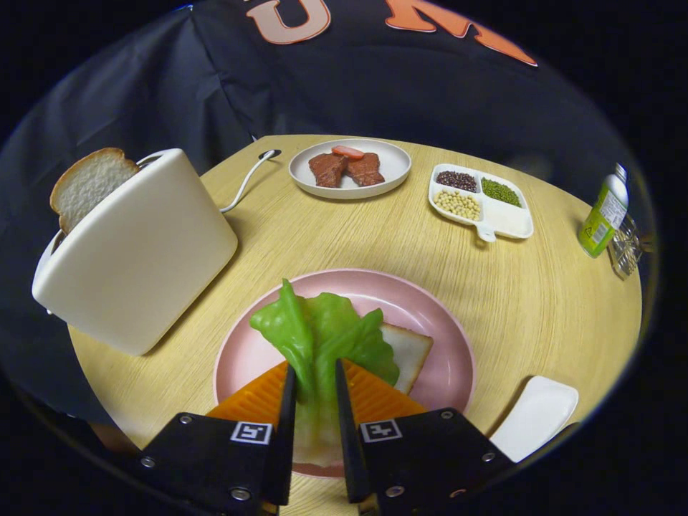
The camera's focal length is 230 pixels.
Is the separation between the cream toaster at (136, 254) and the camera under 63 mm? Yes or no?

no

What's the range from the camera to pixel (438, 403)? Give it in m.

around 0.138 m

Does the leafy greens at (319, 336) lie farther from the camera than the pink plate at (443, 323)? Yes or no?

no

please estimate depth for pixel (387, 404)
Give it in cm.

around 8.3 cm

